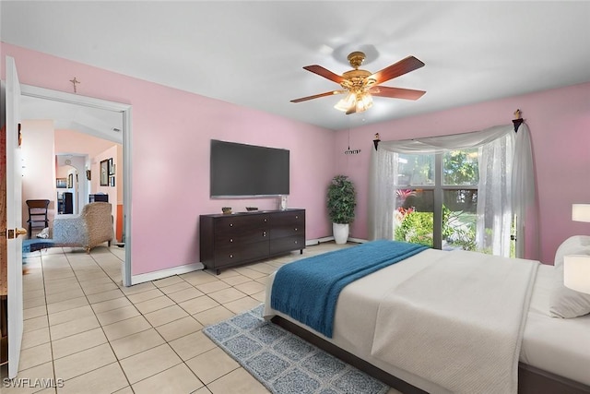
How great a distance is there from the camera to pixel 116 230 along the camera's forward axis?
19.9 feet

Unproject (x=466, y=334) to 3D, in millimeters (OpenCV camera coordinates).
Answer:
(853, 685, 1318)

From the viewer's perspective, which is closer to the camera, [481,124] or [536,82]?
[536,82]

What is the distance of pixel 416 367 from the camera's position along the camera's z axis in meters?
1.42

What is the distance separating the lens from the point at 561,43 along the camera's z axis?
2.40 m

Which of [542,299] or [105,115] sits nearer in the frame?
[542,299]

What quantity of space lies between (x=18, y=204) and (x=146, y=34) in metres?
1.67

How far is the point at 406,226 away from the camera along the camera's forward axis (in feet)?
16.5

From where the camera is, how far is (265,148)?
15.2ft

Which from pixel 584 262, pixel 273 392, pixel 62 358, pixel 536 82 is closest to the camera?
pixel 584 262

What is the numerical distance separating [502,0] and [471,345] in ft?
7.38

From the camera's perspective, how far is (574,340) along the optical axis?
1.20 m

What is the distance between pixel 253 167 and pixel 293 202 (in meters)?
1.19

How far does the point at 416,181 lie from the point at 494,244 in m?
1.60

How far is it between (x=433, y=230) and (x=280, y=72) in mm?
3690

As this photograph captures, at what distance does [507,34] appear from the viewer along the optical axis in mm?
2250

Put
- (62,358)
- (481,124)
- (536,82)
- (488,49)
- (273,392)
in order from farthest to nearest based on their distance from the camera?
1. (481,124)
2. (536,82)
3. (488,49)
4. (62,358)
5. (273,392)

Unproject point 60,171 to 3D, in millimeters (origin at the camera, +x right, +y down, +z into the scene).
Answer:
(-8854, -974, 9977)

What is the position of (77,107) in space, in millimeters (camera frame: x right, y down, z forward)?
(-3381, -1393, 4117)

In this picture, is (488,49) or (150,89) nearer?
(488,49)

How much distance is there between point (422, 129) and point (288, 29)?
337cm

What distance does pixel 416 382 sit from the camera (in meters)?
1.48

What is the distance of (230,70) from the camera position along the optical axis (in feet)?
9.75
